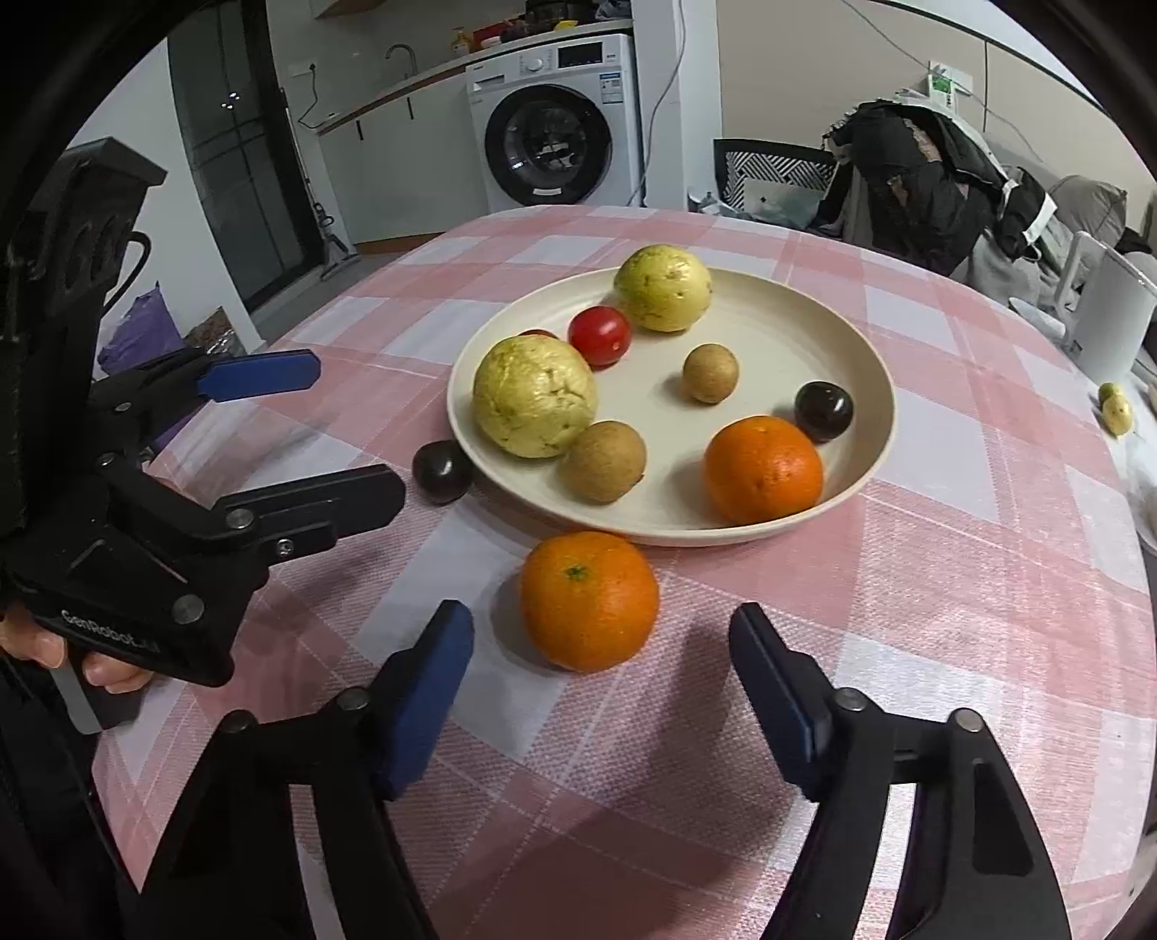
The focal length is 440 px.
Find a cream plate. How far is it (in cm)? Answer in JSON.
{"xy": [785, 338], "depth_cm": 20.9}
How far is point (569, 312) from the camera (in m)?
0.241
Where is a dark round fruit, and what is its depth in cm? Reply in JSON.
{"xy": [825, 409], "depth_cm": 15.4}
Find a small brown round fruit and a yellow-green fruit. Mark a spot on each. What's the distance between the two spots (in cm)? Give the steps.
Small brown round fruit: pixel (604, 461), depth ~ 14.2 cm
Yellow-green fruit: pixel (536, 396), depth ~ 14.4 cm
Gap in the image plane ~ 3.2 cm
Depth gap = 14.4 - 14.2 = 0.2 cm
Total distance = sqrt(gap in the image plane**2 + depth gap**2) = sqrt(3.2**2 + 0.2**2) = 3.2 cm
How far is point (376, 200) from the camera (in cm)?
187.9
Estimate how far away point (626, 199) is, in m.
1.486
